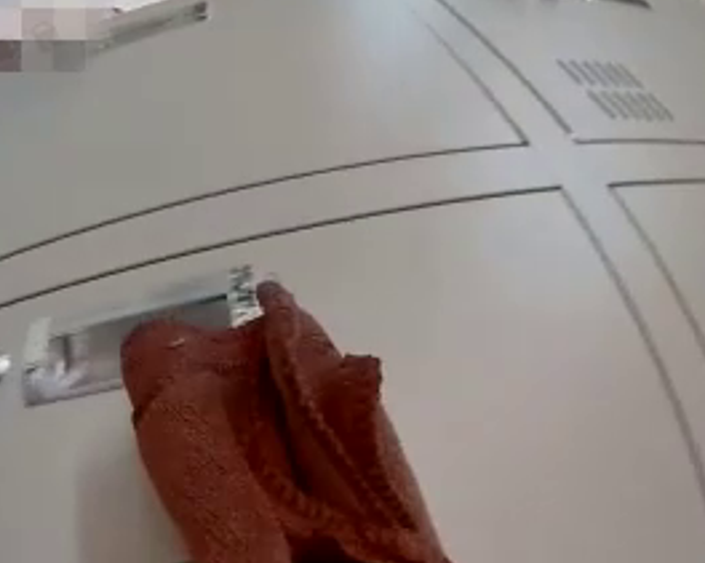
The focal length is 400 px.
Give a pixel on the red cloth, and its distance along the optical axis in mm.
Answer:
(279, 433), 104 mm

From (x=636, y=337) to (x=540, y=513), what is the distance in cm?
8.2

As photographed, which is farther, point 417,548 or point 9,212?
point 9,212

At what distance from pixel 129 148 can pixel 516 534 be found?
0.830 feet

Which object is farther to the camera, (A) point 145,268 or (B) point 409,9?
(B) point 409,9

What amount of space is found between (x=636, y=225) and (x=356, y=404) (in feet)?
0.54

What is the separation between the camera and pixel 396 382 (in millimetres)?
135

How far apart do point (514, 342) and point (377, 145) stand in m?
0.11

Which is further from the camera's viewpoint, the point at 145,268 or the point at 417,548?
the point at 145,268

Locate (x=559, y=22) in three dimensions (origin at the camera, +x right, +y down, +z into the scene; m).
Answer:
(0.171, -0.212, 0.302)

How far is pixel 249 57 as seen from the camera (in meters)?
0.25

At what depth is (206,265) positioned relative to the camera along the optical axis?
160 millimetres

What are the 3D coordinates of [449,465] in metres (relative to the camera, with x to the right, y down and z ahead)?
(0.033, 0.058, 0.121)

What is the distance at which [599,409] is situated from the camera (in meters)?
0.13

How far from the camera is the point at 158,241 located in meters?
0.17

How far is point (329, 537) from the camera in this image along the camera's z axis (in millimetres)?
89

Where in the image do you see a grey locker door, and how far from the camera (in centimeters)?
(562, 372), 14.0 centimeters

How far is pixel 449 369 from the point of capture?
0.14 m

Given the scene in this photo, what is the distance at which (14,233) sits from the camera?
0.17 meters
